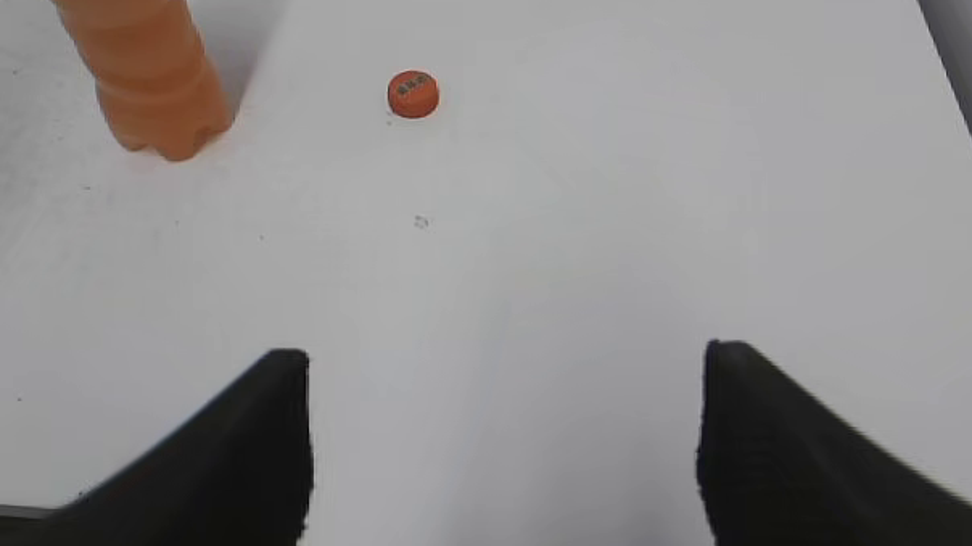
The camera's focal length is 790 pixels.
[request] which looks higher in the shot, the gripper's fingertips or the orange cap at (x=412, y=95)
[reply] the orange cap at (x=412, y=95)
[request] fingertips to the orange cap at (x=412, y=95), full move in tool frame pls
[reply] left: 1.9 in / down: 1.4 in / forward: 13.5 in
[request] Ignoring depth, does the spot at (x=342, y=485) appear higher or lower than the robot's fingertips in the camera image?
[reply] lower
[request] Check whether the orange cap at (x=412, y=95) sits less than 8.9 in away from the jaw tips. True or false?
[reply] false
